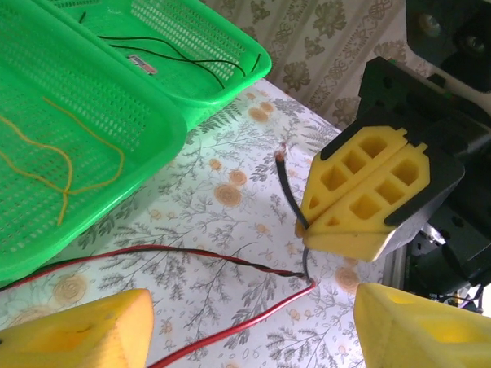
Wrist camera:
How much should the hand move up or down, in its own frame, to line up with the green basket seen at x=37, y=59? 1.7in up.
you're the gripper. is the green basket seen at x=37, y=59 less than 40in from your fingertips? Yes.
